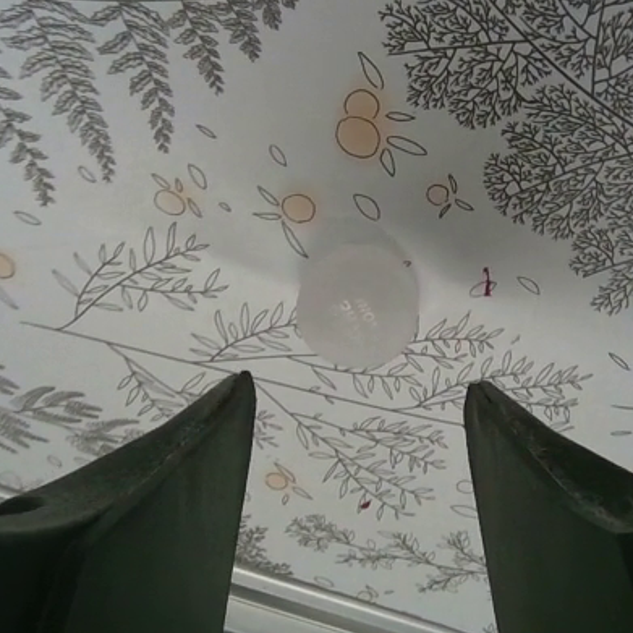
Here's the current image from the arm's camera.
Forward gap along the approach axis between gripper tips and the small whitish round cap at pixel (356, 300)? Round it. 0.03 m from the fingertips.
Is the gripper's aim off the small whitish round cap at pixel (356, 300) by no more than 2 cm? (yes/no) yes
